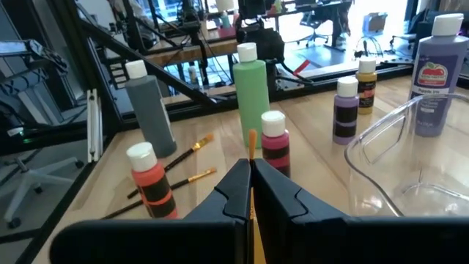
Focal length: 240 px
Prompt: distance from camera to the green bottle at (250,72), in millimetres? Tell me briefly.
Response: Seen from the camera, the green bottle at (250,72) lies at a depth of 339 millimetres.

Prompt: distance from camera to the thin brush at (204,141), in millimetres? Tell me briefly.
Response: Seen from the camera, the thin brush at (204,141) lies at a depth of 434 millimetres.

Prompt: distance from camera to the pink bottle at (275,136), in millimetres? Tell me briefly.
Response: Seen from the camera, the pink bottle at (275,136) lies at a depth of 274 millimetres.

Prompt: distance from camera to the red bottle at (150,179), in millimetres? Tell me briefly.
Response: Seen from the camera, the red bottle at (150,179) lies at a depth of 256 millimetres.

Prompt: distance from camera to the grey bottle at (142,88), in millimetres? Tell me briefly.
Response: Seen from the camera, the grey bottle at (142,88) lies at a depth of 357 millimetres.

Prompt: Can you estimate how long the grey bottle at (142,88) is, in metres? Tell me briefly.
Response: The estimate for the length of the grey bottle at (142,88) is 0.161 metres.

